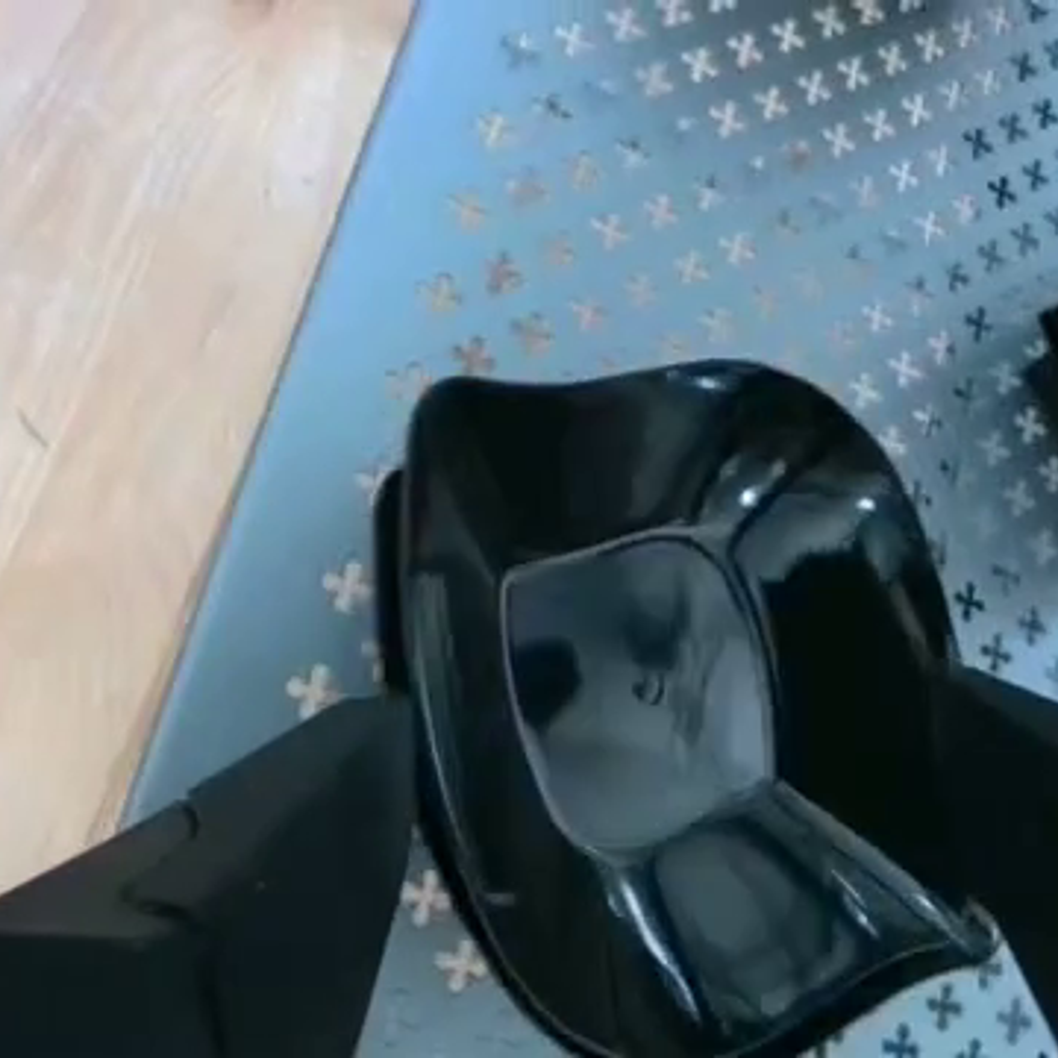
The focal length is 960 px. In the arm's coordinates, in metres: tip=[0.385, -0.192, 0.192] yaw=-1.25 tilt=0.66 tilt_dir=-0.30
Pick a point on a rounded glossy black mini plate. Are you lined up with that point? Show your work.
Rounded glossy black mini plate: pixel (648, 689)
Going straight down, the gripper lands at: (608, 706)
Gap right in the image ≈ 0.006 m
Gap up in the image ≈ 0.002 m
Image right, in the arm's axes = (cos(yaw), sin(yaw)) = (cos(-1.25), sin(-1.25)) = (0.315, -0.949)
Image up, in the arm's axes = (-sin(yaw), cos(yaw)) = (0.949, 0.315)
Move = gap right * image right + gap up * image up = 0.006 * (0.315, -0.949) + 0.002 * (0.949, 0.315) = (0.004, -0.005) m
Target = tip + move = (0.385, -0.192) + (0.004, -0.005) = (0.389, -0.197) m
Length of the move = sqrt(0.004^2 + (-0.005)^2) = 0.006 m
Lined up (within 0.02 m)? 0.006 < 0.02, so yes
